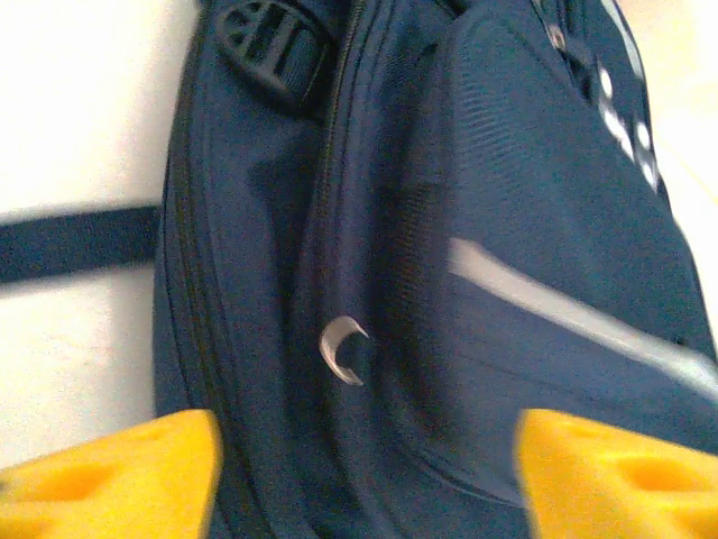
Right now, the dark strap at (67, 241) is 5.0 inches from the gripper tips.
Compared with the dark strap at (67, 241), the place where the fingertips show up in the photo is lower.
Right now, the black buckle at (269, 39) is 6.3 inches from the gripper tips.
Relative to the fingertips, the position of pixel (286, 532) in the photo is lower.
